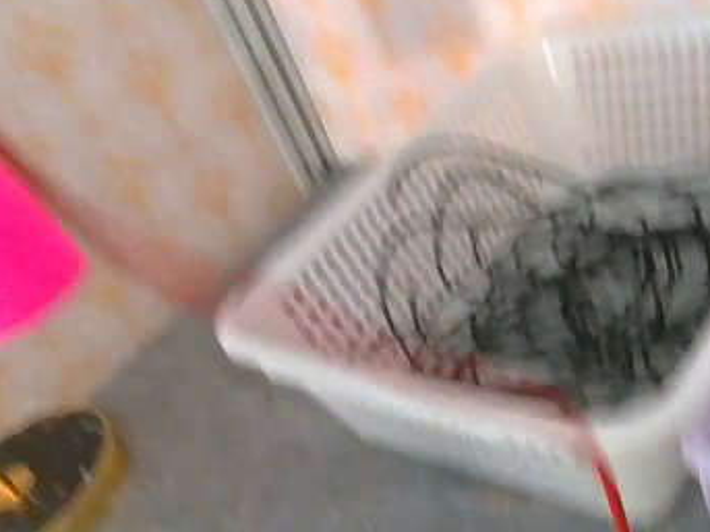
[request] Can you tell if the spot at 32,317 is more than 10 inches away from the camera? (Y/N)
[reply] Y
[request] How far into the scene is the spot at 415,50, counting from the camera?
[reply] 71.7 centimetres
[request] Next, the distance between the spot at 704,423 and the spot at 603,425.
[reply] 4.0 centimetres
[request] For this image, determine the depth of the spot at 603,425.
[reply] 27.3 centimetres
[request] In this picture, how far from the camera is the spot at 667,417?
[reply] 26.6 centimetres
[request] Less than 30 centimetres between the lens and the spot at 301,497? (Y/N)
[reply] N
